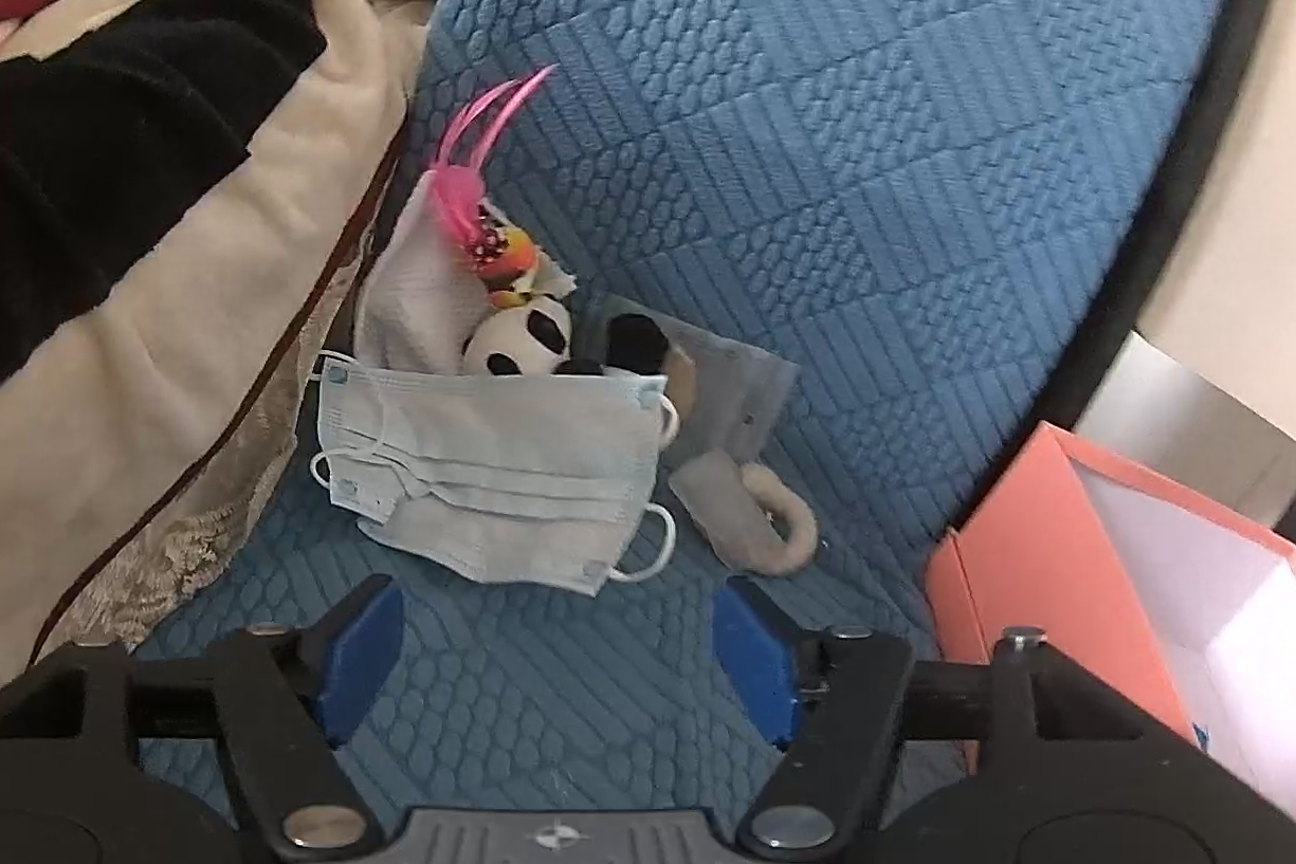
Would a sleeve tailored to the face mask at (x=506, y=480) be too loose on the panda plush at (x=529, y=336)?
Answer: Yes.
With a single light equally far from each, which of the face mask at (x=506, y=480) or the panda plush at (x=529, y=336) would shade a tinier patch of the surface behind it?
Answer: The panda plush.
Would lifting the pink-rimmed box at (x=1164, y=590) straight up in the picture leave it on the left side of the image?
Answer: No.
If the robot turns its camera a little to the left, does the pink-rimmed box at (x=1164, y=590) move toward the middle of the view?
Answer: No.
